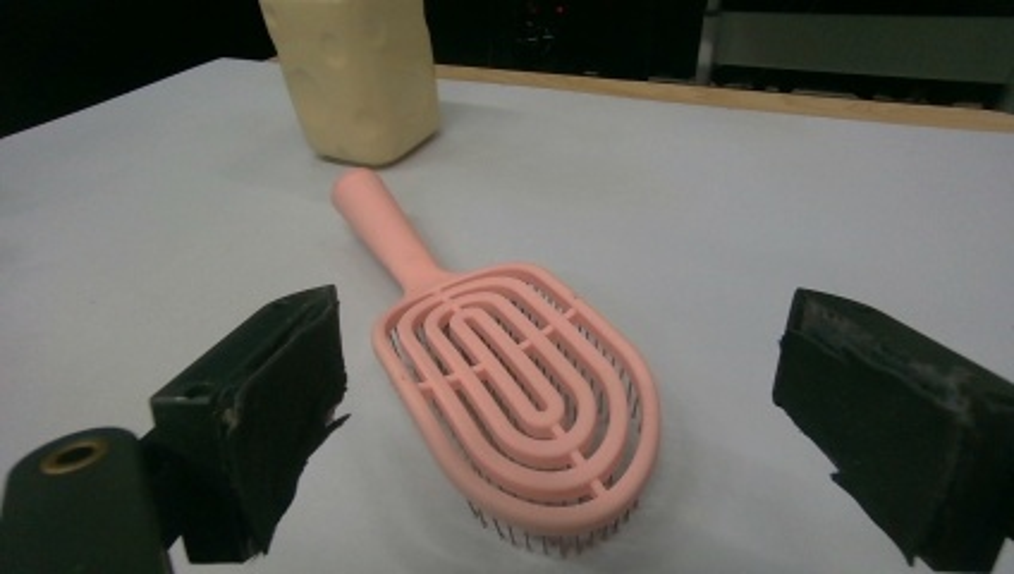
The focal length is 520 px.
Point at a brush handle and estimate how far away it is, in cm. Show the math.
Position in the image: (364, 202)
Edges: (369, 245), (406, 218)
Size in the image = sqrt((406 - 369)**2 + (245 - 218)**2) = 46 px
True size ~ 2.2 cm
Depth = focal length * true size / size in the image = 520 * 2.2 / 46 = 24.9 cm
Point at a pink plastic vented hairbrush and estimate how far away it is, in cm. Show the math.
Position in the image: (522, 379)
Edges: (404, 403), (572, 291)
Size in the image = sqrt((572 - 404)**2 + (403 - 291)**2) = 202 px
True size ~ 7.1 cm
Depth = focal length * true size / size in the image = 520 * 7.1 / 202 = 18.3 cm
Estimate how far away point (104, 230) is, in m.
0.332
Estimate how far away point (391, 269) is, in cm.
24.1
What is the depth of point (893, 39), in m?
1.364
